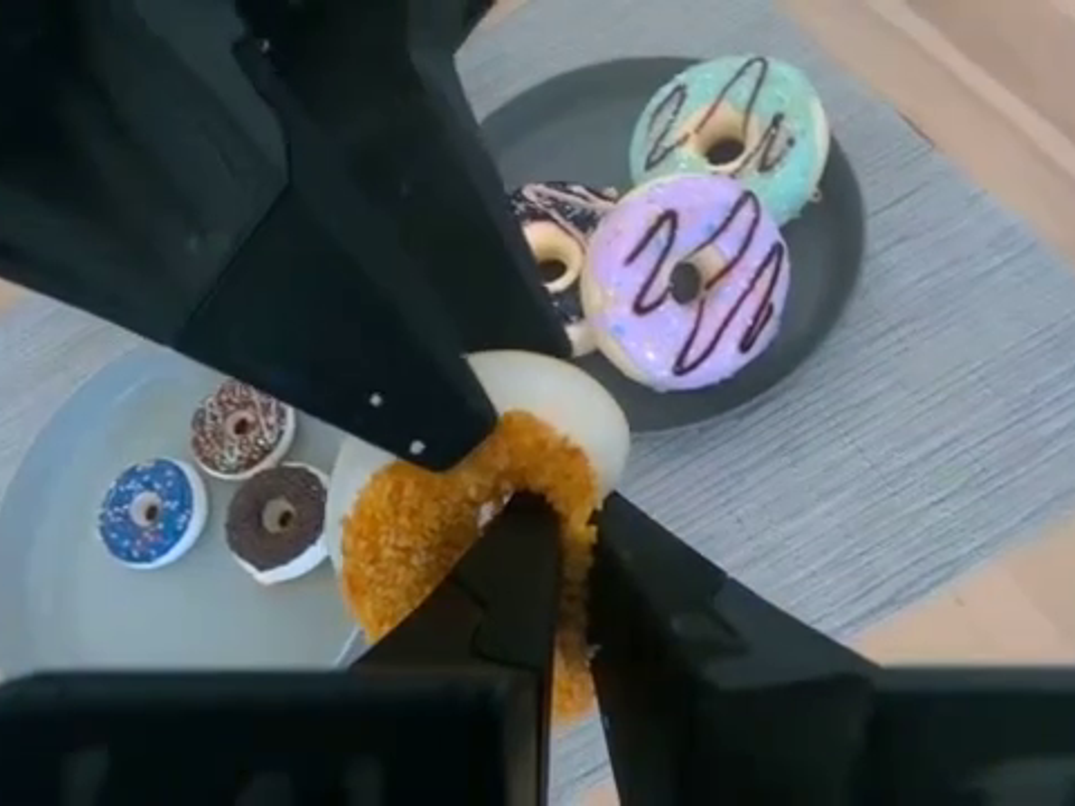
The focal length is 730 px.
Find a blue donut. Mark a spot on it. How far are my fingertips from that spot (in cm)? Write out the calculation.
Where the fingertips would meet: at (574, 521), depth ≈ 10.9 cm
Blue donut: at (153, 504), depth ≈ 32.3 cm
Forward = object depth − fingertip depth = 32.3 − 10.9 = 21.4 cm
Right of the fingertips ≈ -16.7 cm
Down from the fingertips ≈ 3.0 cm
Total distance = √(forward² + right² + down²) = √(21.4² + (-16.7)² + 3.0²) = 27.3 cm
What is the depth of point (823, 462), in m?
0.285
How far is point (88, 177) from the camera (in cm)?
8.2
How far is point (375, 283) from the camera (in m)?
0.081
